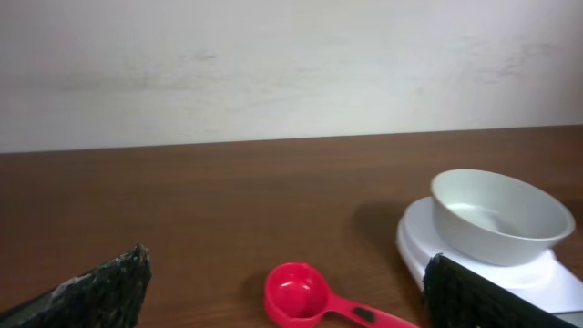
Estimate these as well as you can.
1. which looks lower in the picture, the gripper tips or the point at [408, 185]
The gripper tips.
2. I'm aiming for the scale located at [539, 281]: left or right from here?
Right.
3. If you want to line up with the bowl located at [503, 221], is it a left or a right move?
Right.
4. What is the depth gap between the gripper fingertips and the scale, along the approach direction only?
Around 12.9 cm.
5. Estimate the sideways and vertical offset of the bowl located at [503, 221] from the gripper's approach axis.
23.7 cm right, then 13.0 cm down.
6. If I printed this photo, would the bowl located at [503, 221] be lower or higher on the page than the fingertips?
Higher.
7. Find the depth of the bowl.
Around 32.9 cm.
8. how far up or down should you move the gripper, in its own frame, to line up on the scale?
14.7 cm down.
